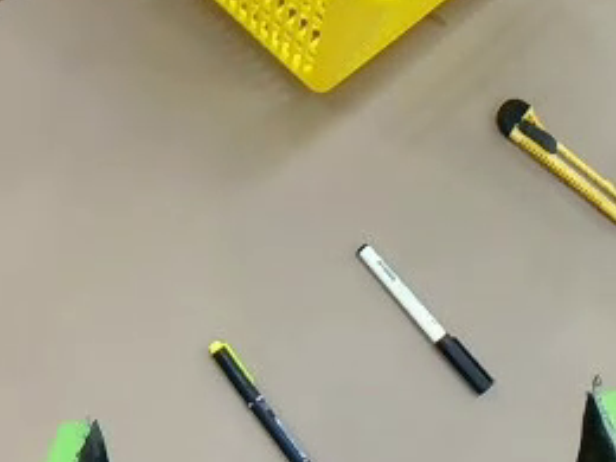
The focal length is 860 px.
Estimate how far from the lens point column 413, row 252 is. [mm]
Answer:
approx. 635 millimetres
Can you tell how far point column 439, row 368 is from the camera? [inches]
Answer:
approx. 23.8 inches
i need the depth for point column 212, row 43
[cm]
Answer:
approx. 66.9 centimetres
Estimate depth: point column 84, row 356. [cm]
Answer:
approx. 55.5 centimetres
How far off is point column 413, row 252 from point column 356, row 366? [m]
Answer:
approx. 0.099 metres
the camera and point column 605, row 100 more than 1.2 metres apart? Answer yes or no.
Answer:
no
